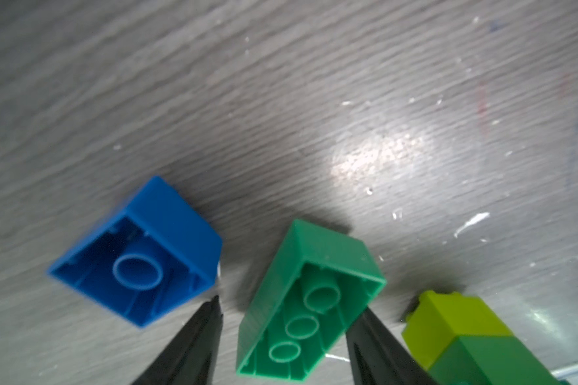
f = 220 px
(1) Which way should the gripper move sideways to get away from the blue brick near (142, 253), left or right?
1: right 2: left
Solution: 1
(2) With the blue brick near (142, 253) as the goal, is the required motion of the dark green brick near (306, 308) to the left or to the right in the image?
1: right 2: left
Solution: 2
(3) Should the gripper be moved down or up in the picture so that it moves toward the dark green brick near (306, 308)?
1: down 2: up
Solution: 2
